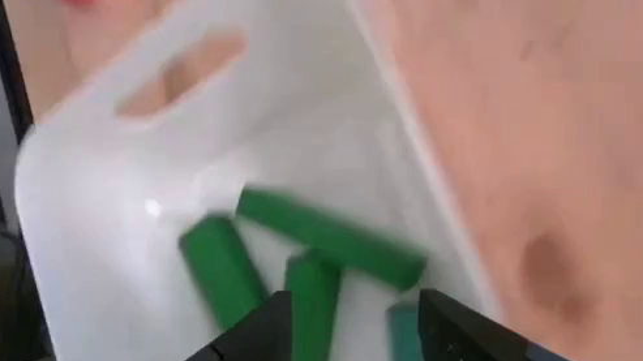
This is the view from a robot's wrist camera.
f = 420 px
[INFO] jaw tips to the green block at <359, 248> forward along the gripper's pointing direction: 5.5 cm
